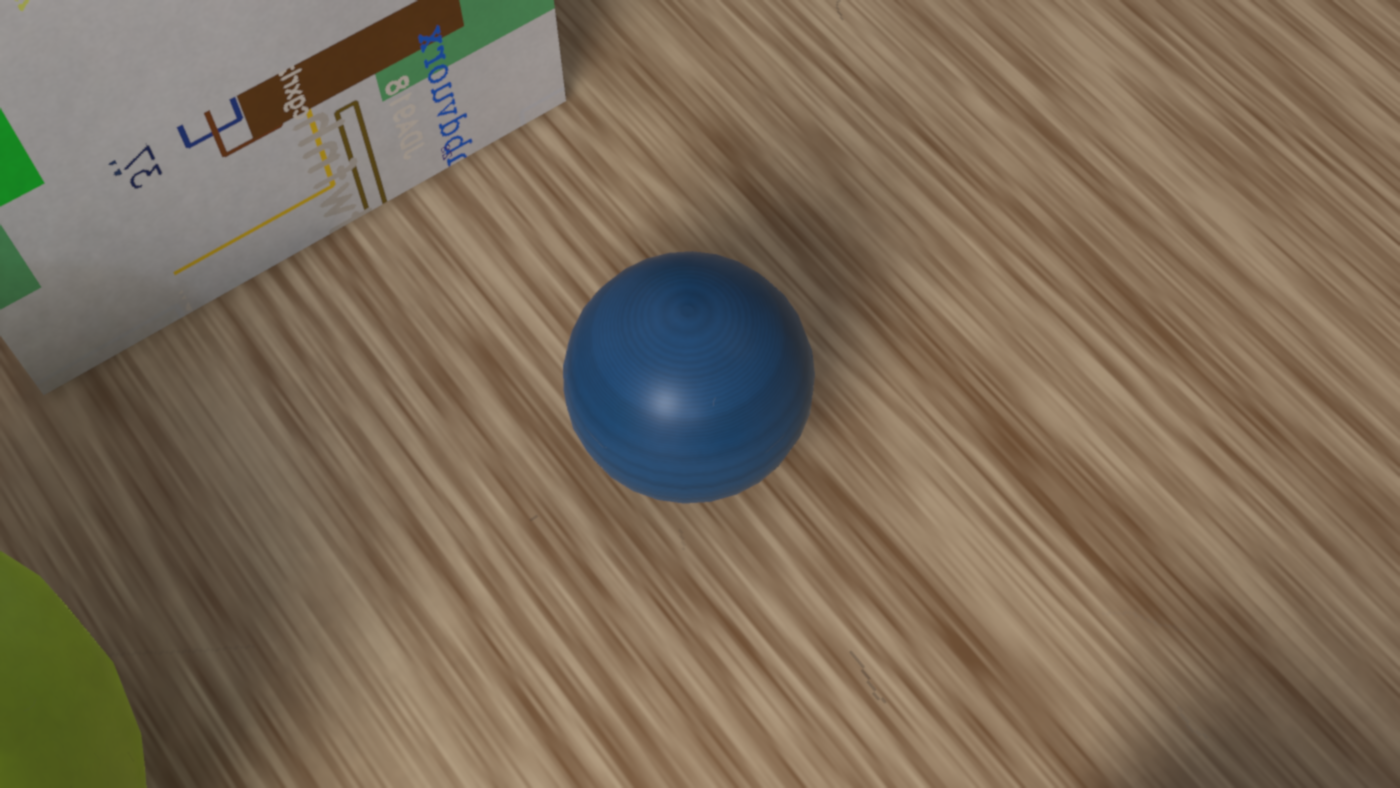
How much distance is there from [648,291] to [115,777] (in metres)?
0.09

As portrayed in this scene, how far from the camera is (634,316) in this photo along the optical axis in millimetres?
211

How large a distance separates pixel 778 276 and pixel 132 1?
0.326 ft

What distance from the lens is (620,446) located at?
212 mm

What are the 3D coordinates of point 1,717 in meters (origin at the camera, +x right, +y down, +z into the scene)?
(-0.068, 0.031, 0.163)

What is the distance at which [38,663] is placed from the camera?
0.17m

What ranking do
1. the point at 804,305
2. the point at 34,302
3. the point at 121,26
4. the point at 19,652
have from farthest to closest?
the point at 804,305 → the point at 34,302 → the point at 121,26 → the point at 19,652

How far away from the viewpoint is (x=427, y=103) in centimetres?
24.6

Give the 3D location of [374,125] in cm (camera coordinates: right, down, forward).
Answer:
(-4.7, -3.9, 24.3)

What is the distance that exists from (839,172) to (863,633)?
7.6 centimetres

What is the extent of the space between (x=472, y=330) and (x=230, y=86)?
0.165 ft

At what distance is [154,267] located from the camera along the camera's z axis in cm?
23.6

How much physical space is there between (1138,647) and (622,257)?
94 millimetres

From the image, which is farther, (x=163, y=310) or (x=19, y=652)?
(x=163, y=310)

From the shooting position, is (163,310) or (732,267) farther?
(163,310)

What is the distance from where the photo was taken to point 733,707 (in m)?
0.22

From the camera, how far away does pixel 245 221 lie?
241 millimetres

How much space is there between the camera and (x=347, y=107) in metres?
0.24

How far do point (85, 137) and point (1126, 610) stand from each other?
14.9 centimetres

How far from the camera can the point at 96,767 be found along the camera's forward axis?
0.17 meters

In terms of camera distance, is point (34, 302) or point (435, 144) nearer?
point (34, 302)

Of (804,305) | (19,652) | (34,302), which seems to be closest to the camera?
(19,652)

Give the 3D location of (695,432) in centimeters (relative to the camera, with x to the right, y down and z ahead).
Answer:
(-0.1, 0.5, 20.9)
